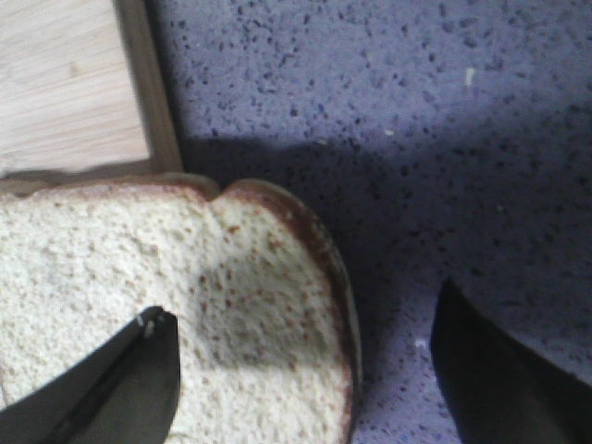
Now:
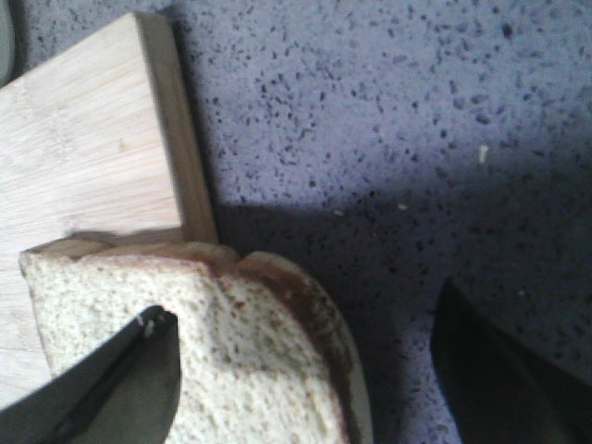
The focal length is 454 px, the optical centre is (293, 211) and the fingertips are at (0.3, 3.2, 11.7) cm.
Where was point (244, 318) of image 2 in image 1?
[238, 242]
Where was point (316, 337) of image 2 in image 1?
[319, 253]
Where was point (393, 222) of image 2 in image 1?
[378, 148]
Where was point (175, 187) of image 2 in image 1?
[141, 114]
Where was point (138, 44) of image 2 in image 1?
out of view
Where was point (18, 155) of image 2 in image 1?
out of view
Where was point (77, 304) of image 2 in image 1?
[25, 248]
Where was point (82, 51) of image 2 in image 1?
out of view
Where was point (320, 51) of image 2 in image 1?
out of view
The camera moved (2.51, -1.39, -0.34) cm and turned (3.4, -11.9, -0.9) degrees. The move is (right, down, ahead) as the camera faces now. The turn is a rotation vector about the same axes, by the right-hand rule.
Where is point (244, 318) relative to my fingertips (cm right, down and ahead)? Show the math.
Match in image 1: (238, 242)
Lens distortion: small
With the camera's turn undone = (238, 242) rotated by (-3.4, 11.9, 0.9) degrees = (332, 269)
Parallax in x = 332 - 244 = 88 px
Pixels from centre = 332 - 293 = 39 px
Depth = (focal length · move right - pixels from centre · move ahead) / parallax = (454 · 2.51 - 39 · (-0.34)) / 88 = (1139.54 - (-13.26)) / 88 = 1152.8 / 88 = 13.1 cm
Right of the camera = (x - centre x) · depth / focal length = (244 - 293) · 13.1 / 454 = -1.4 cm
Down from the camera = (y - centre y) · depth / focal length = (318 - 211) · 13.1 / 454 = 3.1 cm
From the fingertips = (right, down, depth) - fingertips = (-1.4, 3.1, 13.1) - (0.3, 3.2, 11.7) = (-1.7, -0.1, 1.4) cm
Would closing now pinch that exact spot? maybe
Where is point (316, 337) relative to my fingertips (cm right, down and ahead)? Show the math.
Match in image 1: (319, 253)
Lens distortion: small
With the camera's turn undone = (319, 253) rotated by (-3.4, 11.9, 0.9) degrees = (416, 284)
Parallax in x = 416 - 316 = 100 px
Pixels from centre = 416 - 293 = 123 px
Depth = (focal length · move right - pixels from centre · move ahead) / parallax = (454 · 2.51 - 123 · (-0.34)) / 100 = (1139.54 - (-41.82)) / 100 = 1181.36 / 100 = 11.8 cm
Right of the camera = (x - centre x) · depth / focal length = (316 - 293) · 11.8 / 454 = 0.6 cm
Down from the camera = (y - centre y) · depth / focal length = (337 - 211) · 11.8 / 454 = 3.3 cm
From the fingertips = (right, down, depth) - fingertips = (0.6, 3.3, 11.8) - (0.3, 3.2, 11.7) = (0.3, 0.1, 0.1) cm
Would closing now pinch that exact spot? yes
